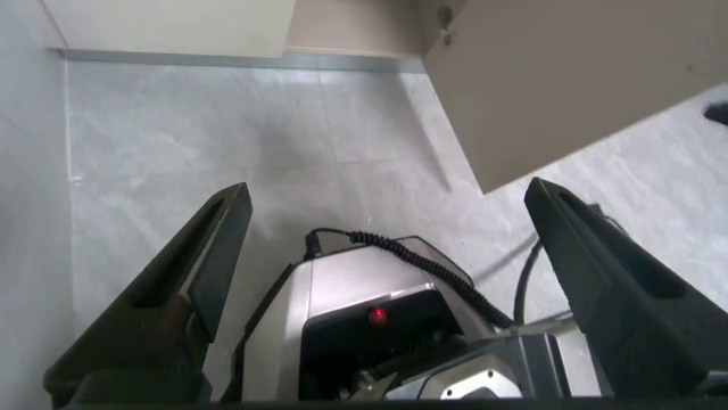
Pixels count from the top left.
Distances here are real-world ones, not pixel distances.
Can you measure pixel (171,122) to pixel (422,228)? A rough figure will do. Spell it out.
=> sixty-three centimetres
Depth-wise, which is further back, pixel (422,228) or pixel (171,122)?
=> pixel (422,228)
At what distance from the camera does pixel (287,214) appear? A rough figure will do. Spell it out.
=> eighty-four centimetres
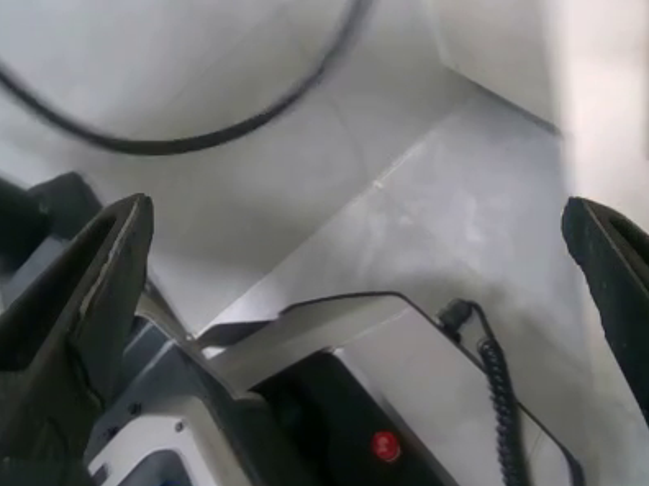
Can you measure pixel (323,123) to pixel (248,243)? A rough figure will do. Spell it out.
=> twenty-five centimetres
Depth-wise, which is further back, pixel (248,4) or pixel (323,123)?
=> pixel (323,123)
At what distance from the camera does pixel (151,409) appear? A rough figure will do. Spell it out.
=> thirty-nine centimetres
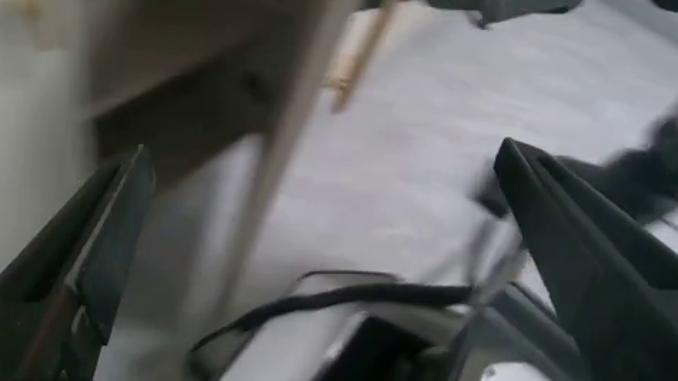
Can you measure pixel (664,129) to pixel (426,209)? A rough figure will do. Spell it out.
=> sixty-one centimetres
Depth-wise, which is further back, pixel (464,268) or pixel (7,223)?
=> pixel (464,268)
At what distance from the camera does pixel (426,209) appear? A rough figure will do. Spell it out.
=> one hundred nine centimetres
